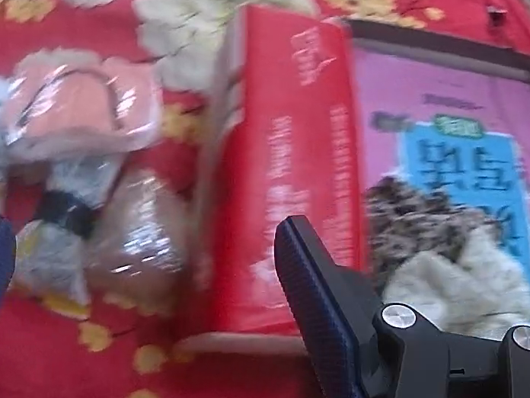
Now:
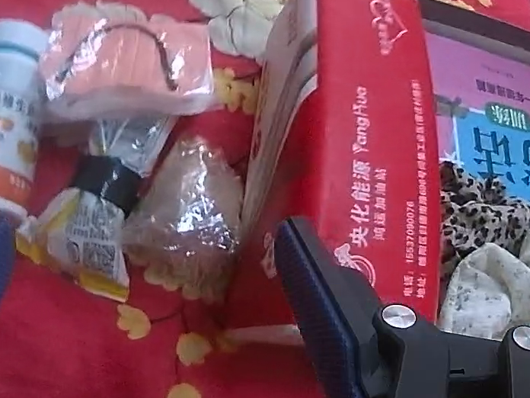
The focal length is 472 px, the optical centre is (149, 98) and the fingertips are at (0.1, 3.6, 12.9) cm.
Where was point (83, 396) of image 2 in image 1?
out of view
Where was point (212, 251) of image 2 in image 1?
[158, 270]
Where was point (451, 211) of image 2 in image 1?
[390, 223]
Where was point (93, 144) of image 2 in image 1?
[51, 181]
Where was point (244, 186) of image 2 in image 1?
[190, 211]
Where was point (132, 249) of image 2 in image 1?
[89, 272]
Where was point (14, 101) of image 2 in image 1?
out of view
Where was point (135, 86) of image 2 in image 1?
[85, 128]
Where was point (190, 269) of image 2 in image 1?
[142, 288]
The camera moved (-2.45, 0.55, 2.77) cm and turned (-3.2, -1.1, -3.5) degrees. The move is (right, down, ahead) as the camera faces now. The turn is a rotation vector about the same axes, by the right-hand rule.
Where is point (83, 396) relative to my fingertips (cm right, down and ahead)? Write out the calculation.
Match in image 1: out of view, so can't triangulate
Depth by eye ≈ 18.2 cm
Right of the camera ≈ -3.0 cm
Down from the camera ≈ 13.5 cm
Offset = (right, down, depth) − fingertips = (-3.0, 13.5, 18.2) − (0.1, 3.6, 12.9) = (-3.1, 9.9, 5.3) cm
Between the fingers? no
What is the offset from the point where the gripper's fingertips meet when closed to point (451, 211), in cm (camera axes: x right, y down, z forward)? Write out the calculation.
Match in image 1: (390, 223)
Lens distortion: too large to triangulate
Depth by eye ≈ 21.5 cm
Right of the camera ≈ 16.6 cm
Down from the camera ≈ 6.2 cm
Offset = (right, down, depth) − fingertips = (16.6, 6.2, 21.5) − (0.1, 3.6, 12.9) = (16.5, 2.6, 8.6) cm
Between the fingers? no
